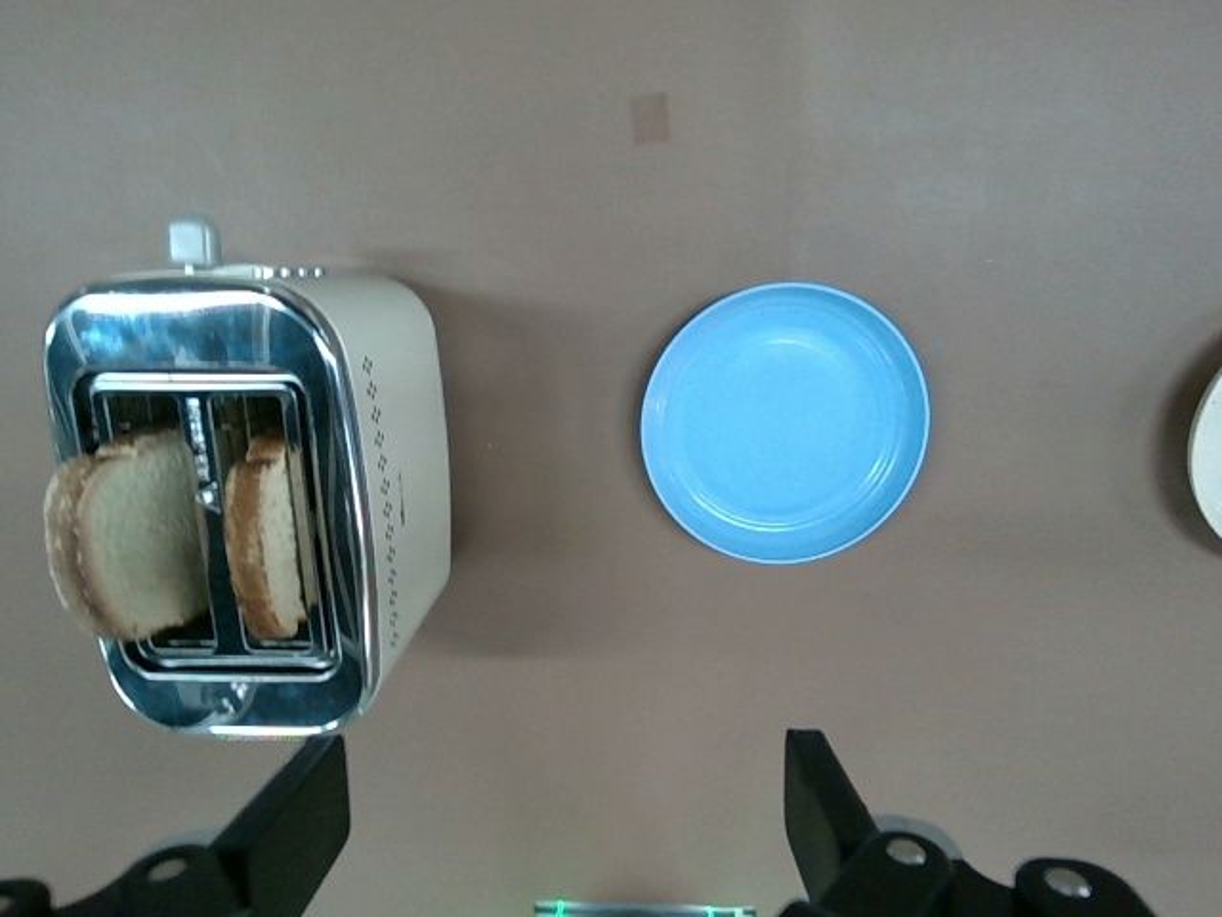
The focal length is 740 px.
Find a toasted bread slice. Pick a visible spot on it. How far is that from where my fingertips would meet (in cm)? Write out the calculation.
Where the fingertips would meet: pixel (570, 746), depth ≈ 16.4 cm
Toasted bread slice: pixel (260, 530), depth ≈ 33.9 cm
Ahead = object depth - fingertip depth = 33.9 - 16.4 = 17.5 cm
Right of the fingertips ≈ -15.4 cm
Down from the fingertips ≈ -3.3 cm
Straight-line distance = √(ahead² + right² + down²) = √(17.5² + (-15.4)² + (-3.3)²) = 23.5 cm
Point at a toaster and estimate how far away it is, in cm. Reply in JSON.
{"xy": [218, 352], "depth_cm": 34.9}
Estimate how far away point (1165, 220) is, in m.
0.49
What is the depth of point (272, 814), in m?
0.12
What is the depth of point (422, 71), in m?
0.48
